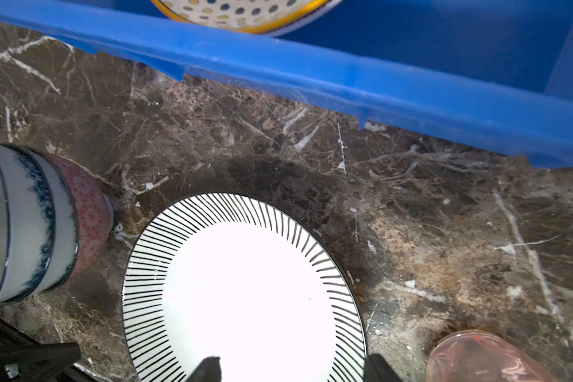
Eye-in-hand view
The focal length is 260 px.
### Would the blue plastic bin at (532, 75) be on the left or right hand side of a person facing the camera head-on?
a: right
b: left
b

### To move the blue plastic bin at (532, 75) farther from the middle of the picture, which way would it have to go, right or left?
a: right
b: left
a

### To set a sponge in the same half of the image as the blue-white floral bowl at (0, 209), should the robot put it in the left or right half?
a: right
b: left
b

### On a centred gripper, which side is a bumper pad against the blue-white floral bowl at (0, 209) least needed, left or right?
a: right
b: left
a

